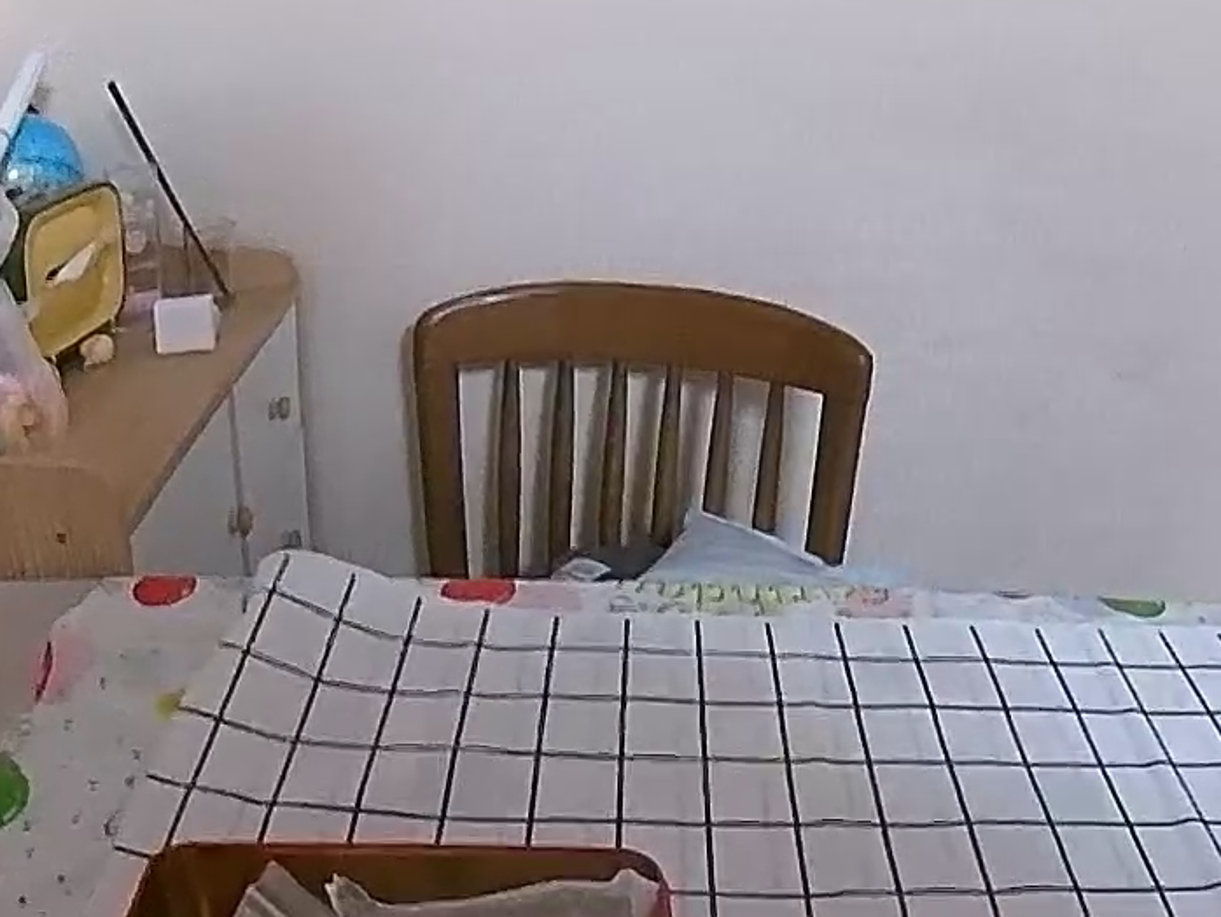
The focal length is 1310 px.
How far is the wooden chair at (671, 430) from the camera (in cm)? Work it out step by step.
Actual size ≈ 45.5 cm
Edge pixels: (411, 430), (863, 430)
Size in the image = 863 − 411 = 452 px
Distance = focal length × actual size / size in the image = 1310 × 45.5 / 452 = 131.9 cm
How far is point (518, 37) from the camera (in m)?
1.163
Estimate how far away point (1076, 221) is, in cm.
134.3
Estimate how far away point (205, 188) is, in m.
1.175
